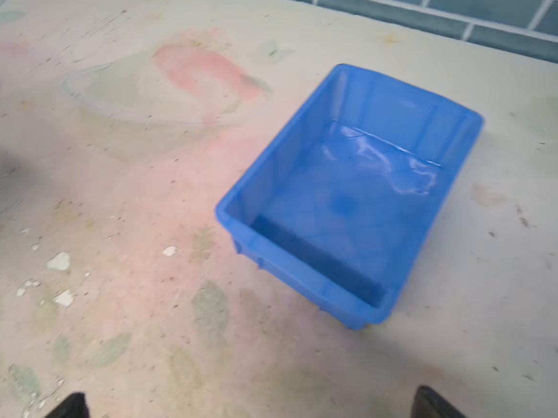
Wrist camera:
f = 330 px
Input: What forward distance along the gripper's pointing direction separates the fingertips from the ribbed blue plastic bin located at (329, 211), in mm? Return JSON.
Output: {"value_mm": 204}
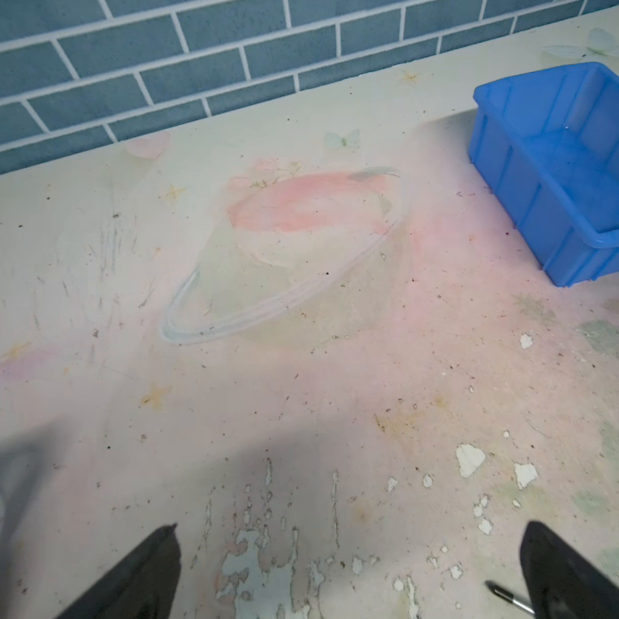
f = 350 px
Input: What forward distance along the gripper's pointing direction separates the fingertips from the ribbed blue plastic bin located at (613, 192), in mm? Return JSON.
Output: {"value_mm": 283}
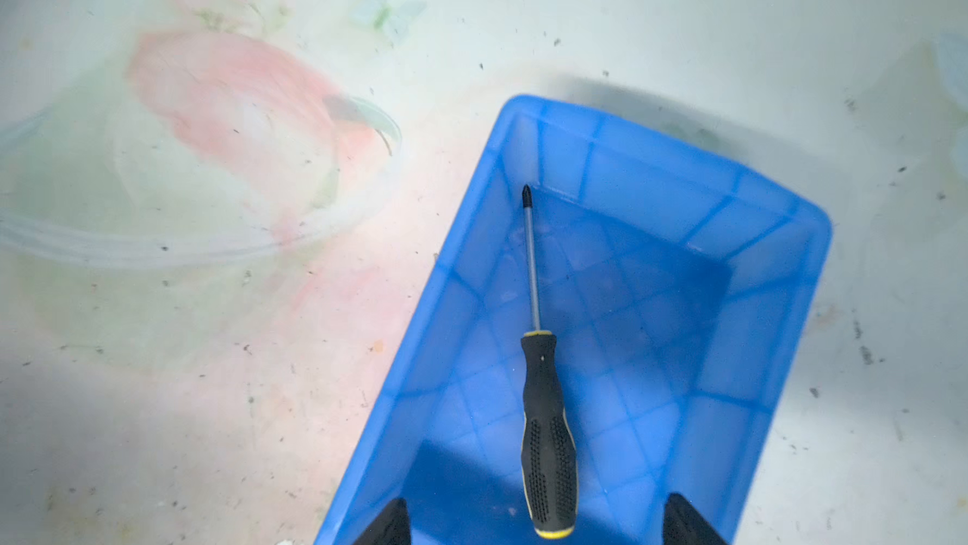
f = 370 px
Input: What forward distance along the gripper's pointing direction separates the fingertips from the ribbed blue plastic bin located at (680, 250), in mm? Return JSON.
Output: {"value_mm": 122}
